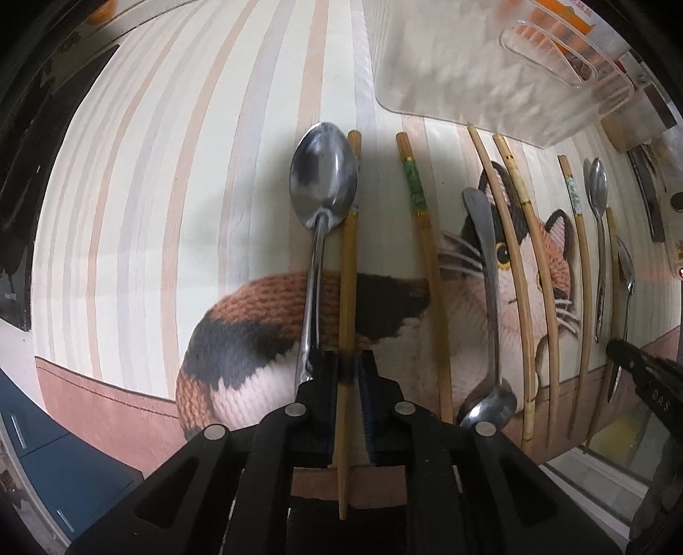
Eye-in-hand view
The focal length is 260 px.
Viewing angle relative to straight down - 6 deg
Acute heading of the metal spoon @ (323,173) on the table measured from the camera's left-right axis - 89 deg
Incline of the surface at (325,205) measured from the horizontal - 31 deg
